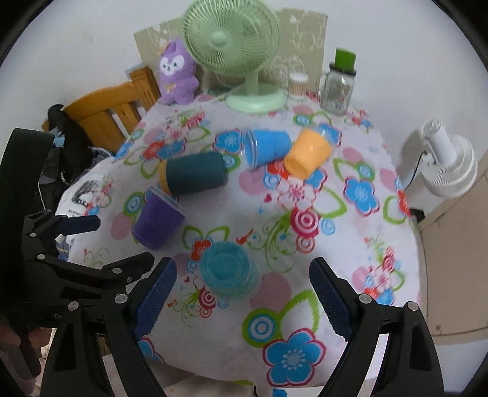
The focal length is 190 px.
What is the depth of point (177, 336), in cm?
21.3
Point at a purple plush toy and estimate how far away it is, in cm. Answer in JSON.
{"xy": [177, 73], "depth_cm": 41.9}
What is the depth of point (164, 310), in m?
0.233
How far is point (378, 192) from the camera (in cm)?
29.9
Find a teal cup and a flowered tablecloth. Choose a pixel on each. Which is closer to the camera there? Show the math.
Teal cup: pixel (227, 273), depth ≈ 18.1 cm
Flowered tablecloth: pixel (305, 305), depth ≈ 22.4 cm
Compare the depths: 18.1 < 22.4
Closer to the camera: teal cup
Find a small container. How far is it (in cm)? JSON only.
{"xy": [297, 82], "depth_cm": 42.2}
